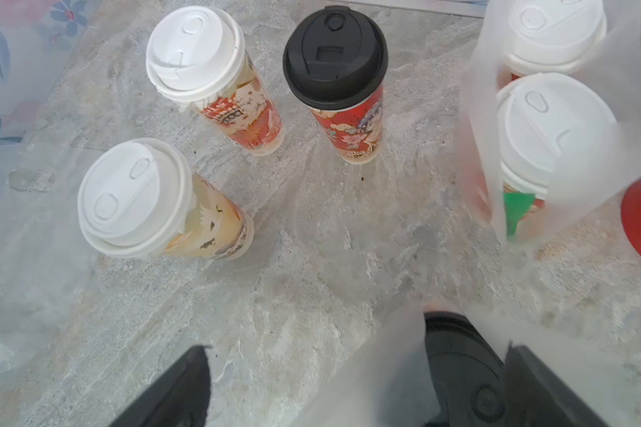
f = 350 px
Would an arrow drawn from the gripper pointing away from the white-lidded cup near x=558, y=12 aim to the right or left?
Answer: Left.
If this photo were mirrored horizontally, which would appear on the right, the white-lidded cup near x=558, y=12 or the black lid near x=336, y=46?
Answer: The black lid.
